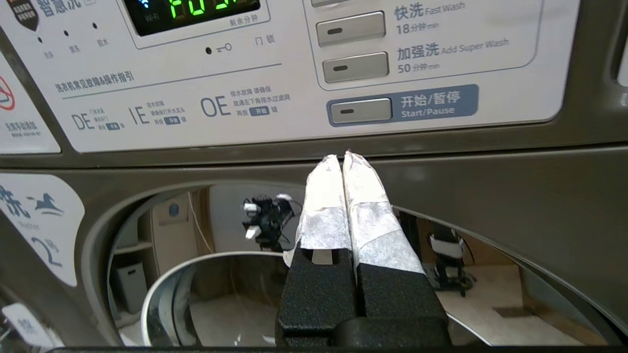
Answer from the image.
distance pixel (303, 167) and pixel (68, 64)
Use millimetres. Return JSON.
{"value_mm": 160}
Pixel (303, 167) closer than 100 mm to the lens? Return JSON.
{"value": false}
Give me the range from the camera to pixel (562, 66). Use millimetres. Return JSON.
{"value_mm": 130}
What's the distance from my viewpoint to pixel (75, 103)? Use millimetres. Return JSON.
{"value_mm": 211}
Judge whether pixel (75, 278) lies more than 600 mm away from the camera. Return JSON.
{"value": false}
